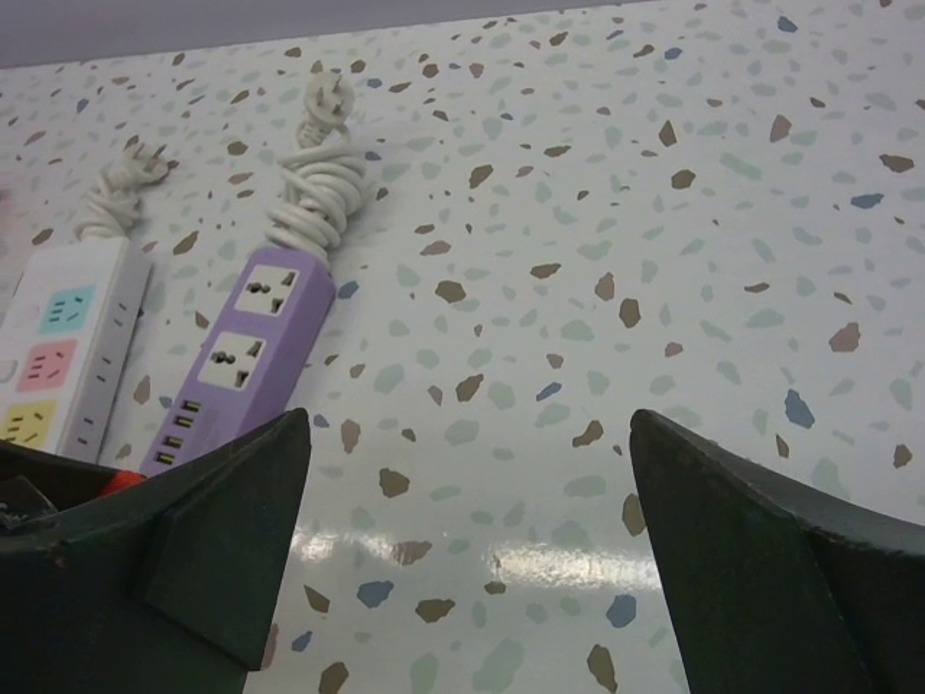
gripper lateral delta to the white power strip seen at (65,336) = Left: 262 mm.
fingertips to the white power strip seen at (65,336) along approach axis = 159 mm.
